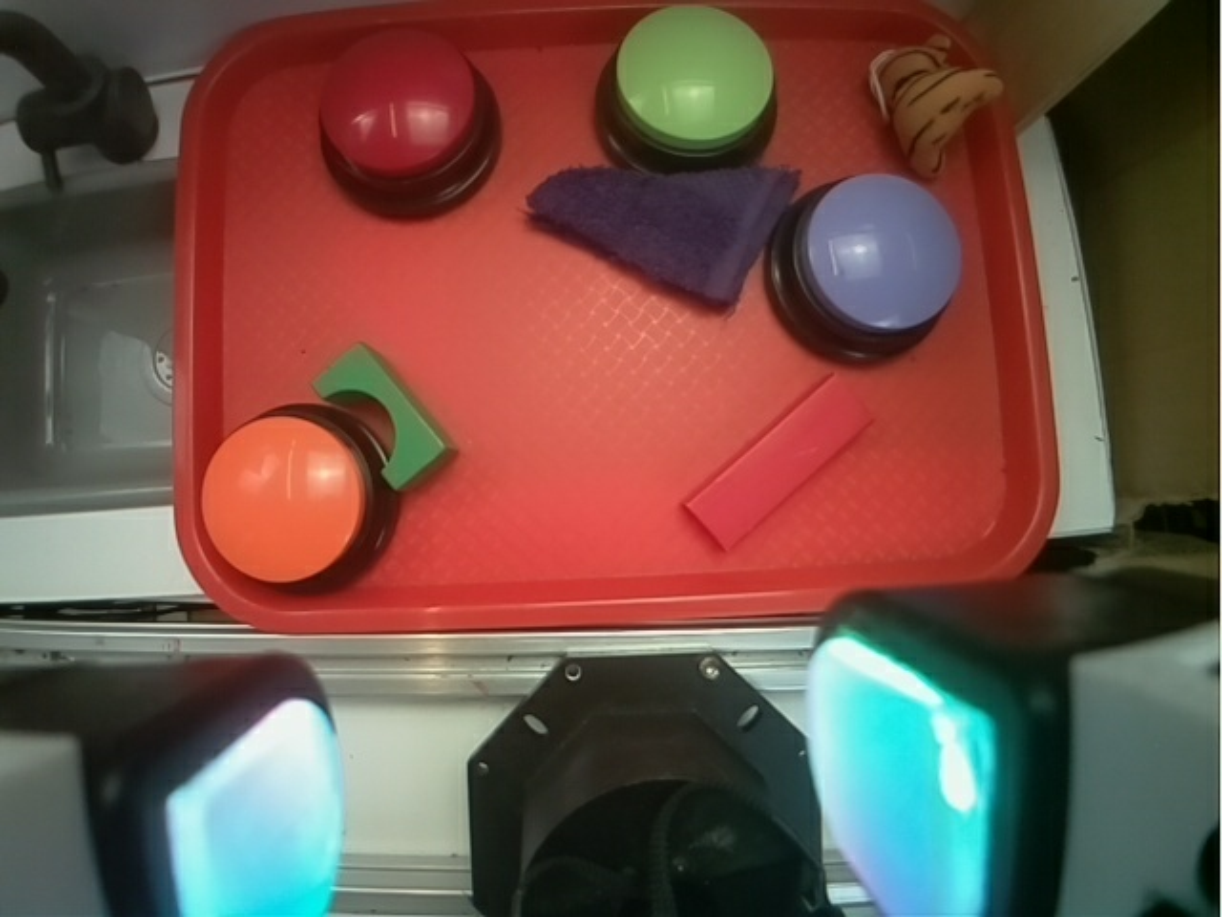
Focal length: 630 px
Question: Using pixel coordinates with the origin at the top-left corner, does the small bright red block at (778, 461) have a larger x value than the red button at (400, 111)?
Answer: yes

Question: Consider two statements: the small bright red block at (778, 461) is to the right of the red button at (400, 111), and the small bright red block at (778, 461) is to the left of the red button at (400, 111). Which statement holds, the first claim or the second claim?
Answer: the first claim

Question: Treated as a south-up map, would the red button at (400, 111) lie to the south of the small bright red block at (778, 461)?
Answer: yes

